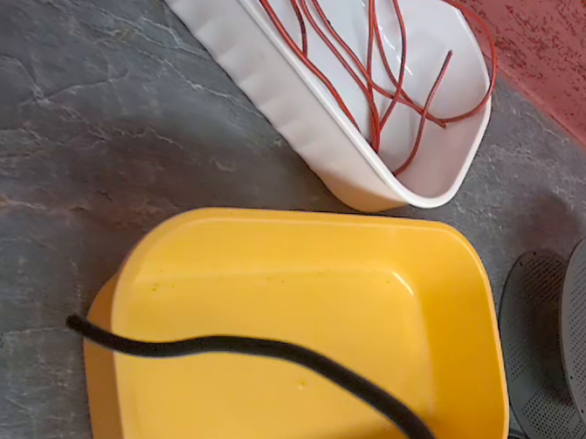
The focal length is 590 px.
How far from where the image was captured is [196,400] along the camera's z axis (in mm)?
329

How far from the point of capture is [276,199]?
39.3 cm

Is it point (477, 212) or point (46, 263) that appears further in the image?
point (477, 212)

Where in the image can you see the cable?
[391,401]

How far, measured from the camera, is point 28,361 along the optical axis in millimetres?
298

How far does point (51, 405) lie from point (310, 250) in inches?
5.58

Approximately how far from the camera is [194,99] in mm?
379

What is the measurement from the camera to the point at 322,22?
43.8 cm

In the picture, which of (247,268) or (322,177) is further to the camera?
(322,177)

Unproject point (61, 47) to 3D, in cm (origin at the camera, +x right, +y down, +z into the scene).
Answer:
(-9.9, -7.2, 34.4)

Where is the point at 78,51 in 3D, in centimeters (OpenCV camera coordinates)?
(-9.3, -7.2, 34.8)

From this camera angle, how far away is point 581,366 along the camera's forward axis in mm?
450

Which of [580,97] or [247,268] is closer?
[247,268]

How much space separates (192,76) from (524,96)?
1.214 feet

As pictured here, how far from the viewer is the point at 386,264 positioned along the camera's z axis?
1.359 feet

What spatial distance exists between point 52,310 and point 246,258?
9.1 cm

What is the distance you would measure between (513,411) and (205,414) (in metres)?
0.284

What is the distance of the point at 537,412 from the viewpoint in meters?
0.502
